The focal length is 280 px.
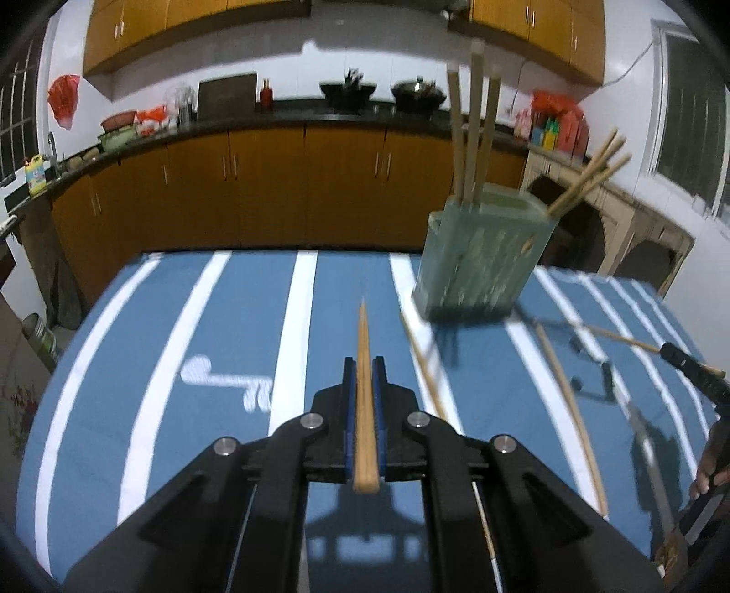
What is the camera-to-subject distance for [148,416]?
0.593 feet

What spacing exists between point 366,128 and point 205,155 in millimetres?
814

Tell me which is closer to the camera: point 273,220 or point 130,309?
point 130,309

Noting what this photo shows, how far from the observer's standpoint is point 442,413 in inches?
8.69

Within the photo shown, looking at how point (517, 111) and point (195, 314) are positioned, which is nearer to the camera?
point (195, 314)

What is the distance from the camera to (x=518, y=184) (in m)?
1.315

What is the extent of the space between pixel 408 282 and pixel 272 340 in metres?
0.189

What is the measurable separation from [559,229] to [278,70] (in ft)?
6.145

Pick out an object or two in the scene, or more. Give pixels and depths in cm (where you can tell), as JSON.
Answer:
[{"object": "wooden chopstick", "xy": [363, 387]}, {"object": "blue striped tablecloth", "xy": [159, 365], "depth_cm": 22.5}, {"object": "pale green perforated utensil holder", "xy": [479, 260], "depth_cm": 25.9}]

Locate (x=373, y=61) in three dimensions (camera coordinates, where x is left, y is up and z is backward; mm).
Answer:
(-60, 1479, -1296)

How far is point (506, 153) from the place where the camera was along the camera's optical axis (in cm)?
120.6

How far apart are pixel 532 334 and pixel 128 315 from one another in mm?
518

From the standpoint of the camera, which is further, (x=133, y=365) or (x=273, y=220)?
(x=273, y=220)

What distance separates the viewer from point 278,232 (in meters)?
1.467

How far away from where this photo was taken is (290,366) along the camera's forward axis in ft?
0.821

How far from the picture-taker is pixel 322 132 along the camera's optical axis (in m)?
1.132

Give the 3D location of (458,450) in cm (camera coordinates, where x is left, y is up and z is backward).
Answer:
(-2.5, -4.0, -6.3)

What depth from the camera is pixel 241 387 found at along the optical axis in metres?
0.225
